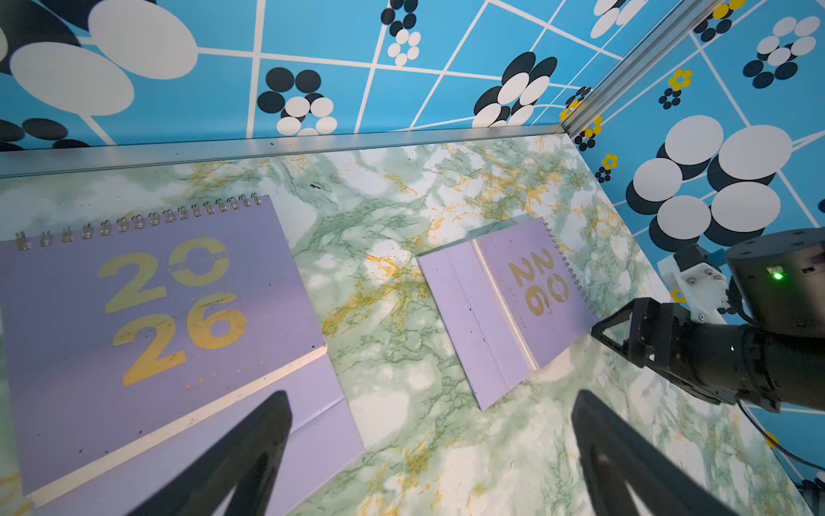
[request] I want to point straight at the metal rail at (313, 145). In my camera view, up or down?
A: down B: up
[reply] B
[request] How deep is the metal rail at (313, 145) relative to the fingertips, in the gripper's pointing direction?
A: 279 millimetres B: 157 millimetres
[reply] A
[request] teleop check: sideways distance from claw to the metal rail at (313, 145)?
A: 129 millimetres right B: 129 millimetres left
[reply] B
